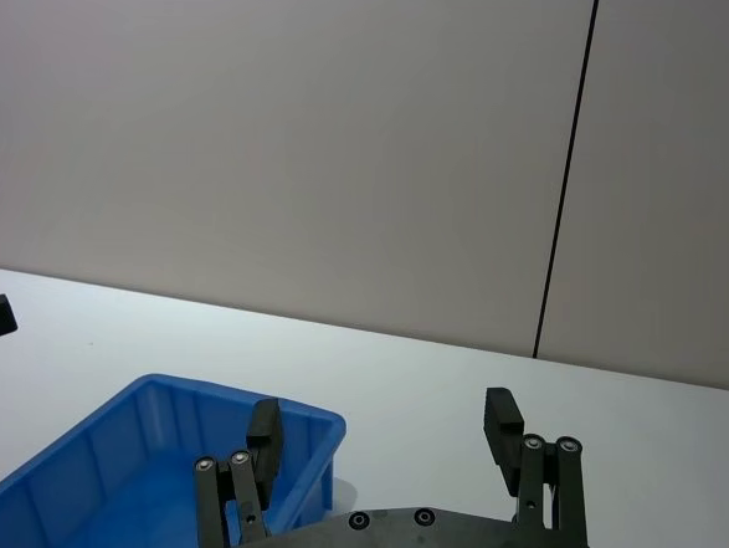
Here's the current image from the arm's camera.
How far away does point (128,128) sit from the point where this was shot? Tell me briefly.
62.1 centimeters, roughly.
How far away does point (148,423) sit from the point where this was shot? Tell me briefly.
39.7 centimeters, roughly.
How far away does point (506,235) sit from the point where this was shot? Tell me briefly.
53.0 centimeters, roughly.
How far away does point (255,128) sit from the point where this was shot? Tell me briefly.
57.5 centimeters, roughly.
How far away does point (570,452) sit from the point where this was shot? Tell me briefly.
13.8 centimeters, roughly.
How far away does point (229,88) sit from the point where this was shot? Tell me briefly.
56.7 centimeters, roughly.
